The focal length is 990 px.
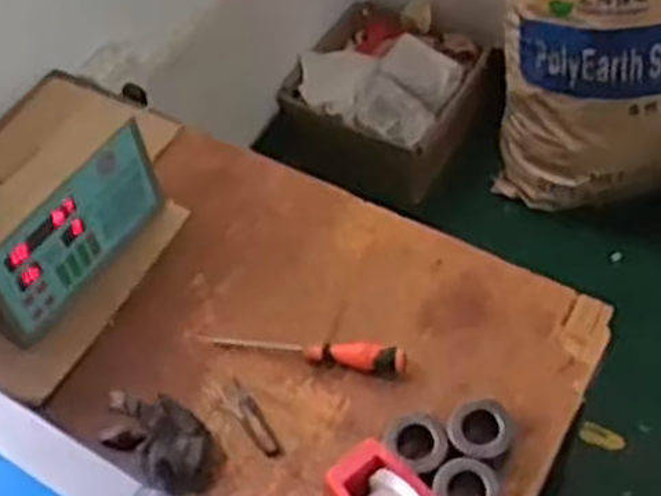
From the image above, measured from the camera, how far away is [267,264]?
3.568 feet

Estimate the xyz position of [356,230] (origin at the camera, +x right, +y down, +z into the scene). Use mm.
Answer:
(29, -20, 1094)

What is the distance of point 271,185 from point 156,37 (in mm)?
396

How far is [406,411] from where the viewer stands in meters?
0.98

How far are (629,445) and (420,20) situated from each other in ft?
2.96

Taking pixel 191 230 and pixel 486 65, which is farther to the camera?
pixel 486 65

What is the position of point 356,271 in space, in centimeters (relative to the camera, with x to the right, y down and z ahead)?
(2.9, 2.5, 107.0)

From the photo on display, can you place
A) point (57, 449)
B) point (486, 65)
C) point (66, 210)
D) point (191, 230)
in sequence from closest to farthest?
point (57, 449), point (66, 210), point (191, 230), point (486, 65)

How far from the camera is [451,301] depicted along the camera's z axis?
3.468 ft

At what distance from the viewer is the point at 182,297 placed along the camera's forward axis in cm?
108.2

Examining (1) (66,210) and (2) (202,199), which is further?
(2) (202,199)

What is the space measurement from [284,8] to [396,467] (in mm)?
1085

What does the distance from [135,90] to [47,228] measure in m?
0.44

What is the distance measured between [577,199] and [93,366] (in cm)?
101.0

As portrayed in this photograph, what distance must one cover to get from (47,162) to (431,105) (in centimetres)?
90.1

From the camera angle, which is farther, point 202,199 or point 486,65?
point 486,65

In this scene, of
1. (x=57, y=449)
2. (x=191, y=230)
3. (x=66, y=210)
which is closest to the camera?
(x=57, y=449)

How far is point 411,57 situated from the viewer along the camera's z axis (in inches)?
69.52

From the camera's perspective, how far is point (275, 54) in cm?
174.0

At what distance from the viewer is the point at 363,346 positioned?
39.06 inches

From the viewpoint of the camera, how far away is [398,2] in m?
1.97

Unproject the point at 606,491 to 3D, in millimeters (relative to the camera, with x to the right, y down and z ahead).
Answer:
(429, 376, 1545)

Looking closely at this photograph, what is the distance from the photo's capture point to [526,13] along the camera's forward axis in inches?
61.54
